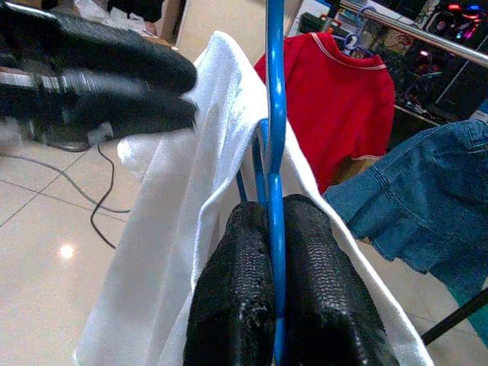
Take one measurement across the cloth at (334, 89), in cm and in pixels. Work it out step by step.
Actual size ≈ 37.0 cm
Edge pixels: (310, 34), (364, 155)
Size in the image = √((364 - 310)² + (155 - 34)²) = 133 px
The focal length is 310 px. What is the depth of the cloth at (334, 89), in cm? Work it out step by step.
Depth = focal length × actual size / size in the image = 310 × 37.0 / 133 = 86.2 cm
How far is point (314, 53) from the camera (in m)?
0.79
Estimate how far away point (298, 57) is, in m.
0.79
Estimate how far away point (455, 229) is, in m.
0.68
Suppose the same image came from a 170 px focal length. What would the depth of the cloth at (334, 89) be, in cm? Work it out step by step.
Depth = focal length × actual size / size in the image = 170 × 37.0 / 133 = 47.3 cm
